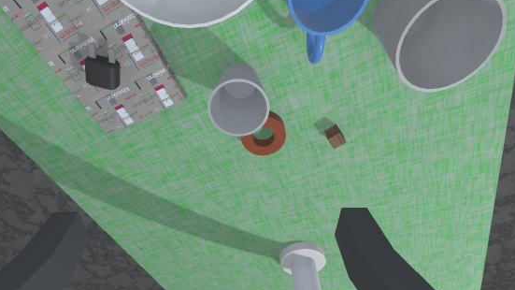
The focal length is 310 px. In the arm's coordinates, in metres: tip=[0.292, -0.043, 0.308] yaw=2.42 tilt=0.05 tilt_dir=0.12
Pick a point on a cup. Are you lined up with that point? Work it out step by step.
Cup: at (238, 101)
Going straight down, the gripper lands at: (236, 15)
Gap right in the picture ≈ 0.000 m
Gap up in the picture ≈ -0.098 m
Picture right, in the arm's axes = (cos(yaw), sin(yaw)) = (cos(2.42), sin(2.42)) = (-0.751, 0.661)
Picture up, in the arm's axes = (-sin(yaw), cos(yaw)) = (-0.661, -0.751)
Move = gap right * picture right + gap up * picture up = 0.000 * (-0.751, 0.661) + (-0.098) * (-0.661, -0.751) = (0.065, 0.074) m
Goal = tip + move = (0.292, -0.043) + (0.065, 0.074) = (0.357, 0.031) m
Distance to move = sqrt(0.065^2 + 0.074^2) = 0.098 m
Lined up (within 0.02 m)? 0.098 >= 0.02, so no
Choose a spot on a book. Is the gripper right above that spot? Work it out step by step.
Book: at (84, 18)
Going straight down, the gripper lands at: (236, 15)
Gap right in the picture ≈ -0.170 m
Gap up in the picture ≈ 0.004 m
Picture right, in the arm's axes = (cos(yaw), sin(yaw)) = (cos(2.42), sin(2.42)) = (-0.751, 0.661)
Picture up, in the arm's axes = (-sin(yaw), cos(yaw)) = (-0.661, -0.751)
Move = gap right * picture right + gap up * picture up = -0.170 * (-0.751, 0.661) + 0.004 * (-0.661, -0.751) = (0.125, -0.115) m
Goal = tip + move = (0.292, -0.043) + (0.125, -0.115) = (0.417, -0.158) m
Distance to move = sqrt(0.125^2 + (-0.115)^2) = 0.170 m
Lined up (within 0.02 m)? 0.170 >= 0.02, so no
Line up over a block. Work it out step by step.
Block: at (335, 137)
Going straight down, the gripper lands at: (236, 15)
Gap right in the picture ≈ 0.132 m
Gap up in the picture ≈ -0.146 m
Picture right, in the arm's axes = (cos(yaw), sin(yaw)) = (cos(2.42), sin(2.42)) = (-0.751, 0.661)
Picture up, in the arm's axes = (-sin(yaw), cos(yaw)) = (-0.661, -0.751)
Move = gap right * picture right + gap up * picture up = 0.132 * (-0.751, 0.661) + (-0.146) * (-0.661, -0.751) = (-0.003, 0.197) m
Goal = tip + move = (0.292, -0.043) + (-0.003, 0.197) = (0.289, 0.154) m
Distance to move = sqrt((-0.003)^2 + 0.197^2) = 0.197 m
Already lined up (within 0.02 m)? 0.197 >= 0.02, so no
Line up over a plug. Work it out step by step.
Plug: at (102, 69)
Going straight down, the gripper lands at: (236, 15)
Gap right in the picture ≈ -0.155 m
Gap up in the picture ≈ -0.045 m
Picture right, in the arm's axes = (cos(yaw), sin(yaw)) = (cos(2.42), sin(2.42)) = (-0.751, 0.661)
Picture up, in the arm's axes = (-sin(yaw), cos(yaw)) = (-0.661, -0.751)
Move = gap right * picture right + gap up * picture up = -0.155 * (-0.751, 0.661) + (-0.045) * (-0.661, -0.751) = (0.146, -0.069) m
Goal = tip + move = (0.292, -0.043) + (0.146, -0.069) = (0.438, -0.112) m
Distance to move = sqrt(0.146^2 + (-0.069)^2) = 0.161 m
Already lined up (within 0.02 m)? 0.161 >= 0.02, so no
